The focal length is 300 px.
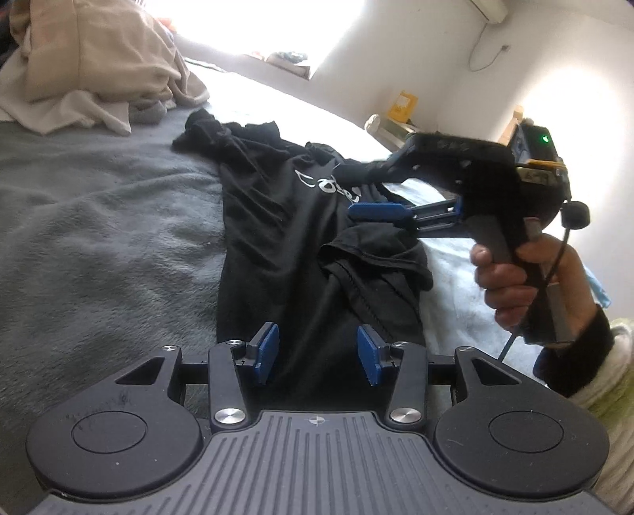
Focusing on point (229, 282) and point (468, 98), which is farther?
point (468, 98)

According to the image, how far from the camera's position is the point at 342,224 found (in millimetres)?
349

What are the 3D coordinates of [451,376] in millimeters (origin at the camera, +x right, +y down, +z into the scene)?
(45, 39, 88)

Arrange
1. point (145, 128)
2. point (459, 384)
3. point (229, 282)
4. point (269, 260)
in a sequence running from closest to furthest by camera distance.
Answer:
point (459, 384) < point (229, 282) < point (269, 260) < point (145, 128)

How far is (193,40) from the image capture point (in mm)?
1575

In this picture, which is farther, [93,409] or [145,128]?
[145,128]

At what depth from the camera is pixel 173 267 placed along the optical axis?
0.182 metres

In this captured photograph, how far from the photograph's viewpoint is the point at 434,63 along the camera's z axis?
6.687 feet

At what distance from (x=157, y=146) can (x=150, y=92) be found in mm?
167

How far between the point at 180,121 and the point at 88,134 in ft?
0.625

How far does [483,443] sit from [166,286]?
0.178 metres

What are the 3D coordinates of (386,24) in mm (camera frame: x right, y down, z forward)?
(549, -1895, 1766)

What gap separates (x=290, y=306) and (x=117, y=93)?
1.331 ft

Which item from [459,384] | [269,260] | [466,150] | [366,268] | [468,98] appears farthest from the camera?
[468,98]

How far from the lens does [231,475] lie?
43mm

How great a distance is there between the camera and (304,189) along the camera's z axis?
1.249 ft

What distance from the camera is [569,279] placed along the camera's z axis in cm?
15.2

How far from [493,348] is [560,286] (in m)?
0.186

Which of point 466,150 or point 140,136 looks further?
point 140,136

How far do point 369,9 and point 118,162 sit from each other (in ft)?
7.943

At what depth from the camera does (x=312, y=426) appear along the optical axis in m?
0.059

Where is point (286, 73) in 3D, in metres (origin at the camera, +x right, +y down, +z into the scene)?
(-0.244, -1.438, 1.938)

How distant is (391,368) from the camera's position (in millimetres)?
93
